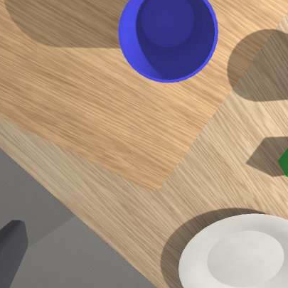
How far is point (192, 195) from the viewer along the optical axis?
1.680ft

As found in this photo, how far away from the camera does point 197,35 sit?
0.384 metres

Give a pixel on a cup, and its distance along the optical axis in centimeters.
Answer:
(168, 31), 40.8 centimeters

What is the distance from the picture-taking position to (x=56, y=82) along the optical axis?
44.6 centimetres

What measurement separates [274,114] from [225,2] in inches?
5.73

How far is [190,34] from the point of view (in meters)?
0.406

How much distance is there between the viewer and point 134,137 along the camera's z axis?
474 mm

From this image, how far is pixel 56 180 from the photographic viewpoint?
1.676ft

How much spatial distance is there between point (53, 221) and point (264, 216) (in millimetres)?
1363

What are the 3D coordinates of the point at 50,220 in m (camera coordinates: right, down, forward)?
(-0.421, 0.342, 1.708)

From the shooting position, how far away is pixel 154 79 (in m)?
0.358

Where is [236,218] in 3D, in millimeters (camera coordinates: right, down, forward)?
(125, 101, 502)

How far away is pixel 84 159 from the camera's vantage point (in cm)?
49.4

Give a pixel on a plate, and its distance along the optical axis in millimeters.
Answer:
(246,265), 561 millimeters

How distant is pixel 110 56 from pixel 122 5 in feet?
0.181

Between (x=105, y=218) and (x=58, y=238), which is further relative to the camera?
(x=58, y=238)

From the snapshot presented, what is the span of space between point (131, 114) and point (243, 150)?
0.492 feet

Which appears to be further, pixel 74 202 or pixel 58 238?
pixel 58 238
